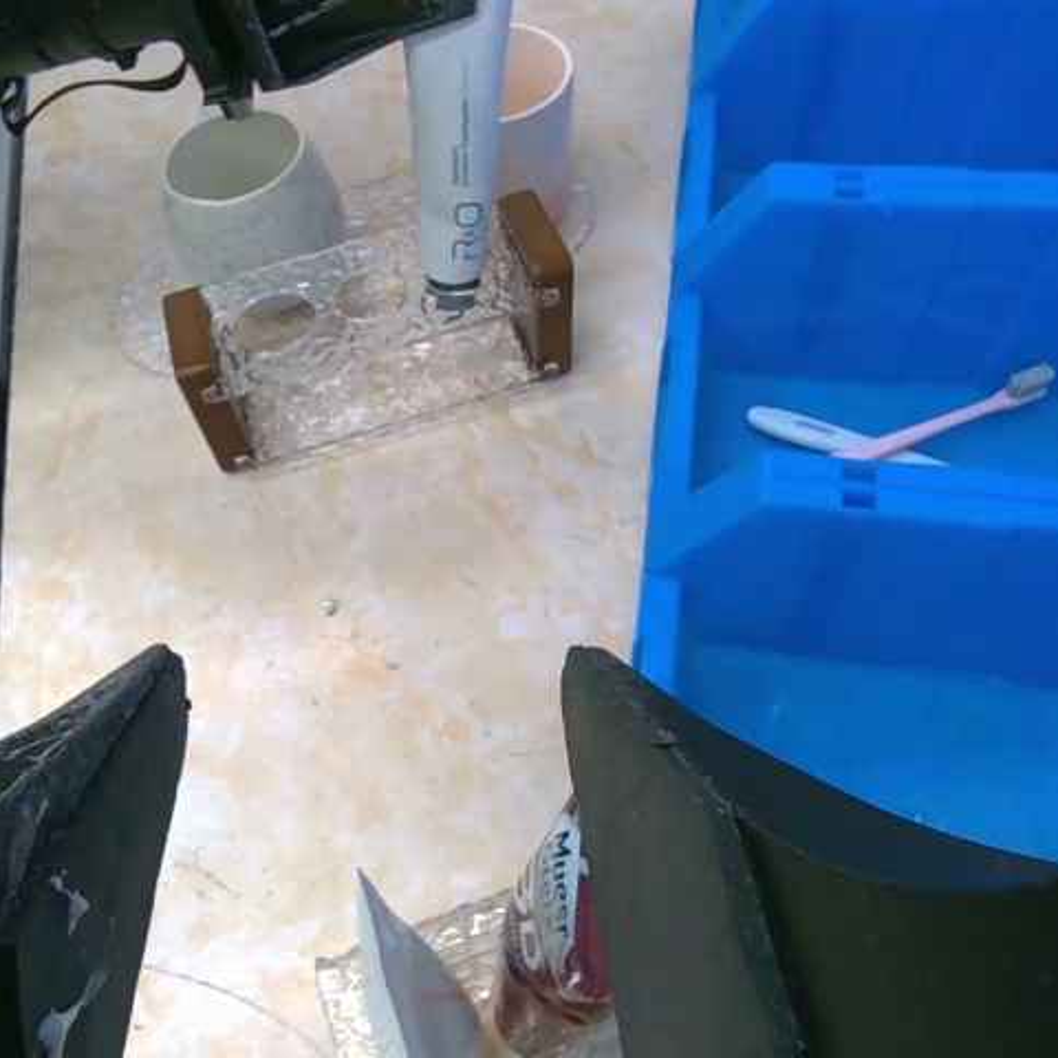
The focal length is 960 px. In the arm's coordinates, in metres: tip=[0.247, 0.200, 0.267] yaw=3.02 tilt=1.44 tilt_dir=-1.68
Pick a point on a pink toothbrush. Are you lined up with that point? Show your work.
Pink toothbrush: at (1030, 384)
Spot straight below the gripper: (444, 905)
Offset right in the picture ≈ 0.272 m
Offset up in the picture ≈ 0.226 m
Picture right, in the arm's axes = (cos(yaw), sin(yaw)) = (cos(3.02), sin(3.02)) = (-0.993, 0.121)
Picture up, in the arm's axes = (-sin(yaw), cos(yaw)) = (-0.121, -0.993)
Move = offset right × picture right + offset up × picture up = 0.272 × (-0.993, 0.121) + 0.226 × (-0.121, -0.993) = (-0.297, -0.192) m
New position = tip + move = (0.247, 0.200) + (-0.297, -0.192) = (-0.050, 0.008) m
Distance to move = √((-0.297)² + (-0.192)²) = 0.354 m
Lined up (within 0.02 m)? 0.354 ≥ 0.02, so no
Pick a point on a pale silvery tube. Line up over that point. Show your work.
Pale silvery tube: at (459, 54)
Spot straight below the gripper: (444, 905)
Offset right in the picture ≈ 0.020 m
Offset up in the picture ≈ 0.289 m
Picture right, in the arm's axes = (cos(yaw), sin(yaw)) = (cos(3.02), sin(3.02)) = (-0.993, 0.121)
Picture up, in the arm's axes = (-sin(yaw), cos(yaw)) = (-0.121, -0.993)
Move = offset right × picture right + offset up × picture up = 0.020 × (-0.993, 0.121) + 0.289 × (-0.121, -0.993) = (-0.055, -0.285) m
New position = tip + move = (0.247, 0.200) + (-0.055, -0.285) = (0.192, -0.085) m
Distance to move = √((-0.055)² + (-0.285)²) = 0.290 m
Lined up to begin with (within 0.02 m)? 0.290 ≥ 0.02, so no
